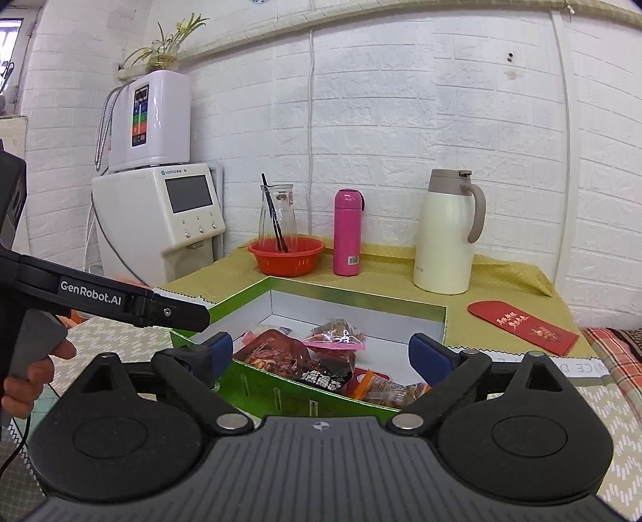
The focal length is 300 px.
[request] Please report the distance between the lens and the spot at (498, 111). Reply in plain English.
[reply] Close to 547 mm.
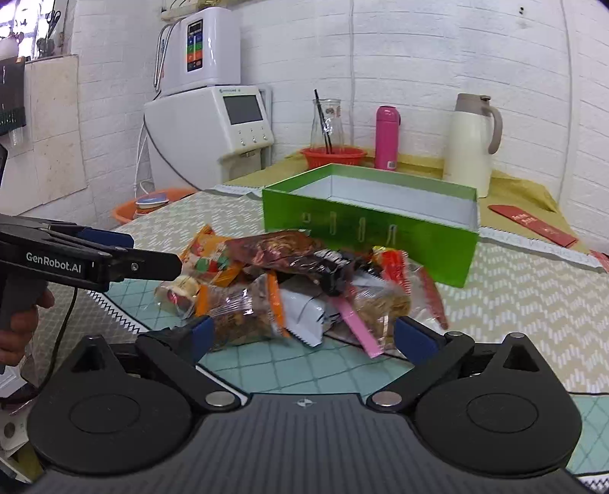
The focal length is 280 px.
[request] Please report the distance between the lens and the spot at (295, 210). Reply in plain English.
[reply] Close to 357 mm.
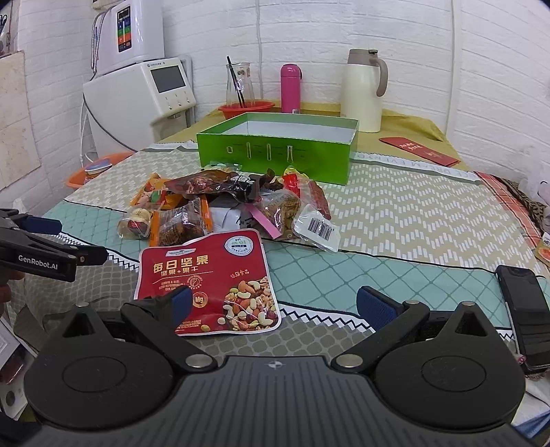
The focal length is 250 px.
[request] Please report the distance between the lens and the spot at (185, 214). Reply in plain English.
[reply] Close to 262 mm.
